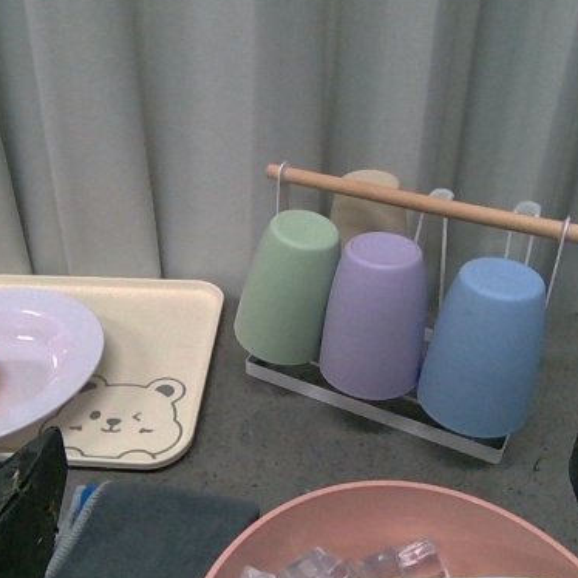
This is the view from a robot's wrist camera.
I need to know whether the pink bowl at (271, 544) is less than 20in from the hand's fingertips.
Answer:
Yes
